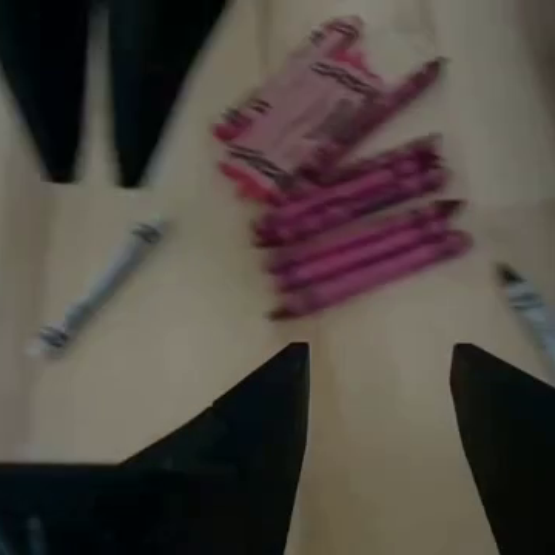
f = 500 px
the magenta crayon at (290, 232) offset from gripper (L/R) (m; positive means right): -0.032
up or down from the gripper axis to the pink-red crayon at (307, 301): down
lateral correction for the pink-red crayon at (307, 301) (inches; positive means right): -0.9
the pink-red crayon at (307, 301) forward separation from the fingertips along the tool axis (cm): 9.8
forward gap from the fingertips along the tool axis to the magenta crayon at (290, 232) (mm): 117
